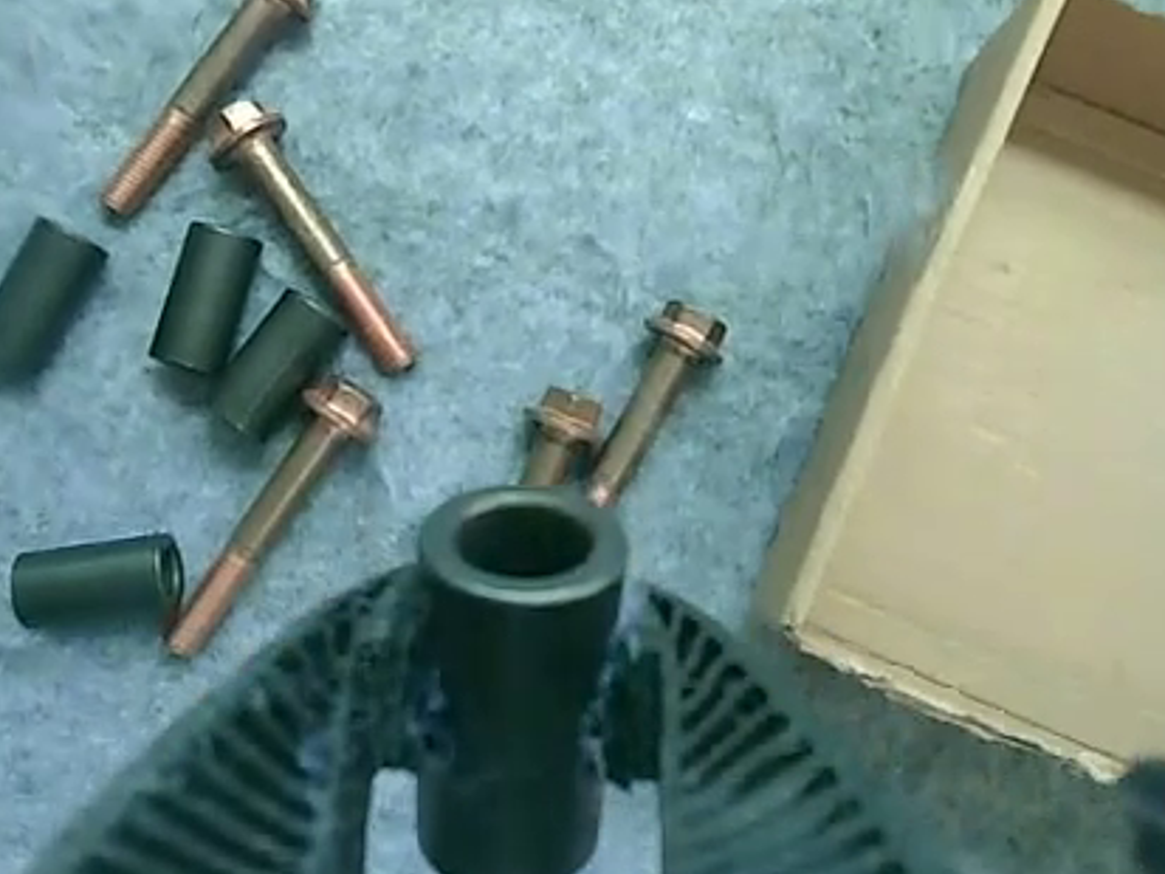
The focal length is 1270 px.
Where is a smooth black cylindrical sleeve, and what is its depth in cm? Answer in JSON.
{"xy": [55, 272], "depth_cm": 29.9}
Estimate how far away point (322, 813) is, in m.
0.094
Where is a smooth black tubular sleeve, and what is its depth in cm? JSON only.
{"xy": [511, 765], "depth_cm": 11.4}
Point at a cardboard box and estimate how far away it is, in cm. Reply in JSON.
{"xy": [1121, 511], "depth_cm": 30.8}
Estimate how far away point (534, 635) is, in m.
0.108
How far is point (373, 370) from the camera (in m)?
0.311
